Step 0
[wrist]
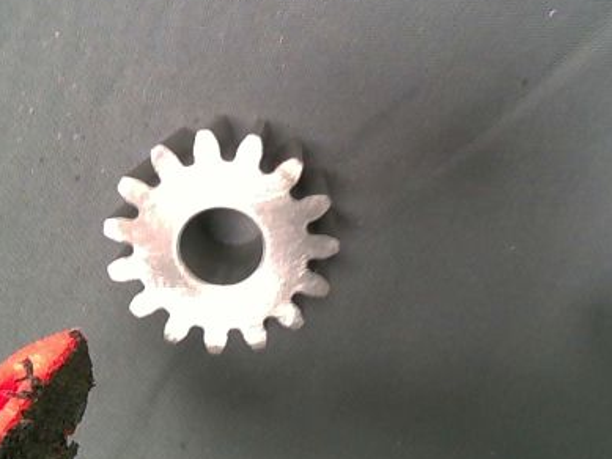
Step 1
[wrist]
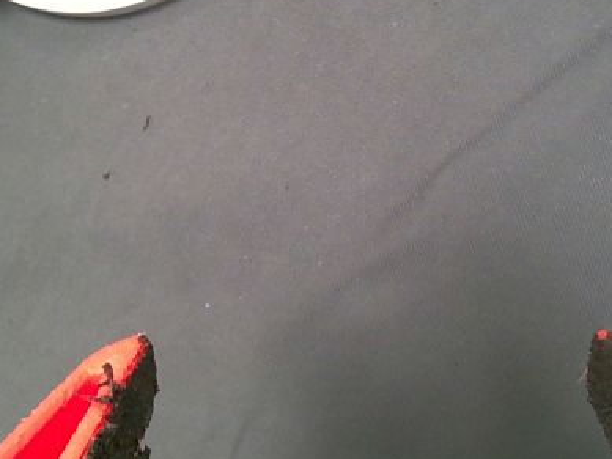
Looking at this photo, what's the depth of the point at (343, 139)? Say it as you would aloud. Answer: Twenty centimetres
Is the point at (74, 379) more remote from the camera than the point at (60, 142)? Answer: No
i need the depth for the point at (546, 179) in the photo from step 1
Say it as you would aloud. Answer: Nineteen centimetres
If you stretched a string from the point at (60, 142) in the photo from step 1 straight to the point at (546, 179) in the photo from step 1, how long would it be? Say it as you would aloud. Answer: Sixteen centimetres
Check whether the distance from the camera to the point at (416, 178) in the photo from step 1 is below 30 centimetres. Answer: Yes
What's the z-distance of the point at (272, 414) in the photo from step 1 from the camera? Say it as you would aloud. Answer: Twenty-one centimetres
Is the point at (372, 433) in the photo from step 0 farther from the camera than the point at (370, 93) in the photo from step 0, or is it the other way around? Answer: The point at (372, 433) in the photo from step 0
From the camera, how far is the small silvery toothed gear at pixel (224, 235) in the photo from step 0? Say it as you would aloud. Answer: Thirteen centimetres
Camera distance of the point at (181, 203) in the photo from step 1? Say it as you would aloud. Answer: Twenty centimetres
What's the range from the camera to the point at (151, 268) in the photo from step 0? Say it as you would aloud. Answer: Twelve centimetres
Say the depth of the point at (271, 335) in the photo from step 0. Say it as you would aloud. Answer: Fourteen centimetres
